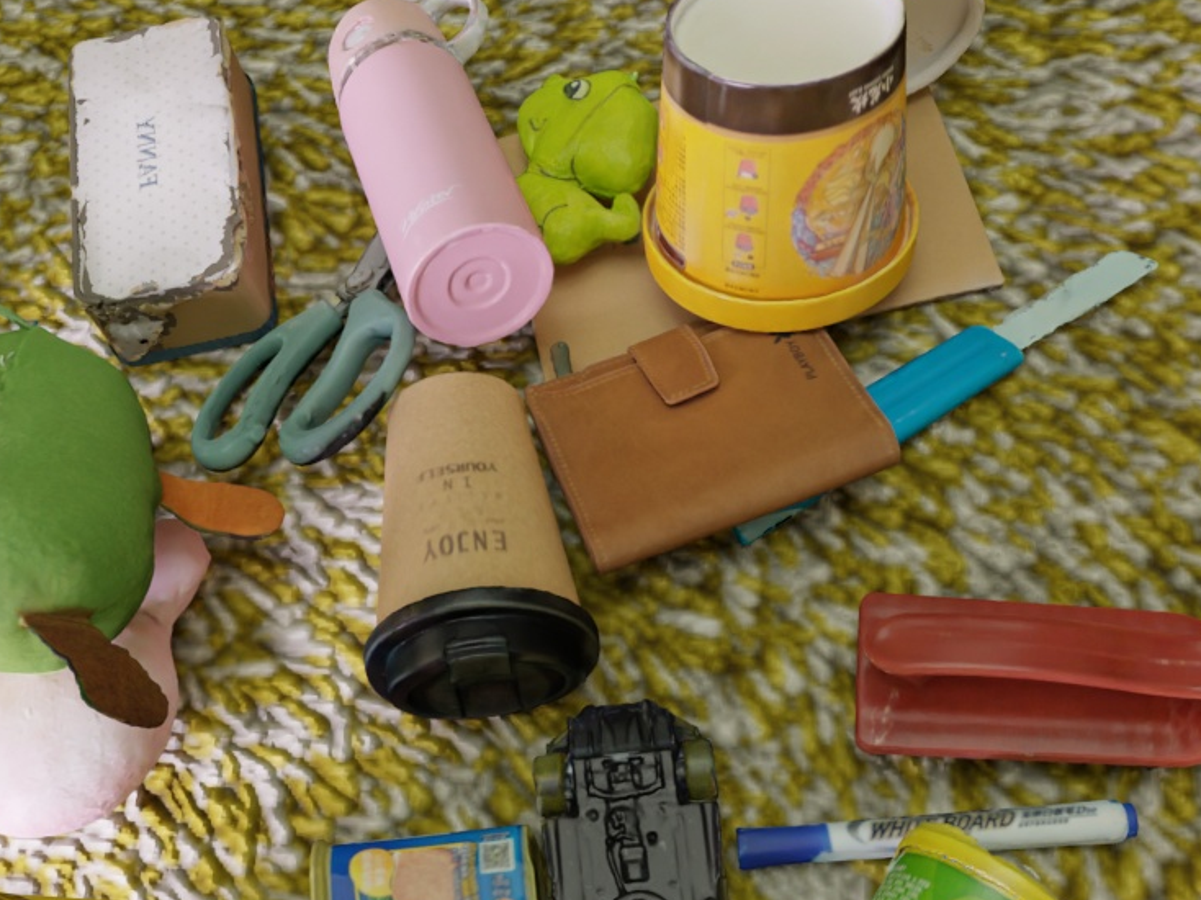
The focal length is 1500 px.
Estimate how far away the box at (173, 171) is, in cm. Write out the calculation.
Opposite edges: (155, 25), (184, 357)
True span across the view ≈ 16.4 cm
Apparent span = sqrt((184 - 155)^2 + (357 - 25)^2) = 333 px
Depth = focal length * true span / apparent span = 1500 * 16.4 / 333 = 73.9 cm
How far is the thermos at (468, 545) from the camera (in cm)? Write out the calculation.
Opposite edges: (481, 373), (481, 720)
True span across the view ≈ 14.1 cm
Apparent span = 720 - 373 = 347 px
Depth = focal length * true span / apparent span = 1500 * 14.1 / 347 = 61.0 cm
